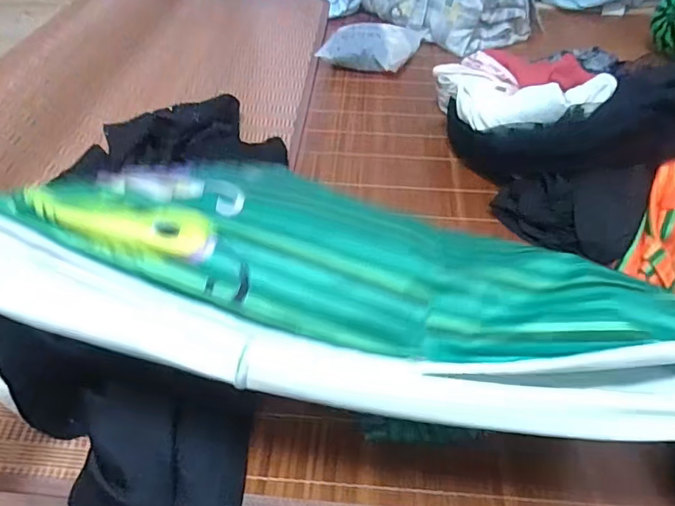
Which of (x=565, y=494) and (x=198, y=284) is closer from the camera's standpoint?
(x=198, y=284)

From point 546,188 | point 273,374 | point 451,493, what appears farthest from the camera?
point 546,188

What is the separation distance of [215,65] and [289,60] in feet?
0.510

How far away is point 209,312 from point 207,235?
4.8 cm

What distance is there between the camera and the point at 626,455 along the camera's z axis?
1.453 feet

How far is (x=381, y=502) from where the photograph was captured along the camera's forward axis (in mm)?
417

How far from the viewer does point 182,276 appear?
304mm

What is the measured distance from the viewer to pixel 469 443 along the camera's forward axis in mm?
450

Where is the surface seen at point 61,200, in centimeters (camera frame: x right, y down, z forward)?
(-17.3, -3.3, 31.2)

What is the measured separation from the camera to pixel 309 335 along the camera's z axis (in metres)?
0.312

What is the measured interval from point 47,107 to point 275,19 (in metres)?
0.609

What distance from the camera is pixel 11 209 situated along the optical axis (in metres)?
0.308

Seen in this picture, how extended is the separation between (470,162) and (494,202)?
106 mm

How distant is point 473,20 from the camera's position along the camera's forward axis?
104.9 centimetres

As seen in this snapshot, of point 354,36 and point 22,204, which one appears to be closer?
point 22,204

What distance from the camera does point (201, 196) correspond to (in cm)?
34.0

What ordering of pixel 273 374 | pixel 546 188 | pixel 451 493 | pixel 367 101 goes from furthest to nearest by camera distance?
1. pixel 367 101
2. pixel 546 188
3. pixel 451 493
4. pixel 273 374

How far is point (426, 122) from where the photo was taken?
877mm

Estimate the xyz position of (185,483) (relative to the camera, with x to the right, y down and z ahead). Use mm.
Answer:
(-130, 197, 425)

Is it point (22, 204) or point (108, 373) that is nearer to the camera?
point (22, 204)

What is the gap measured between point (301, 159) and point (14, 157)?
41.6 cm

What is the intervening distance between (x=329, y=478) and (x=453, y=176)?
49.7 cm

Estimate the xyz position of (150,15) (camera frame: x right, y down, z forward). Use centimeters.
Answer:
(-44.4, -56.3, 118.0)
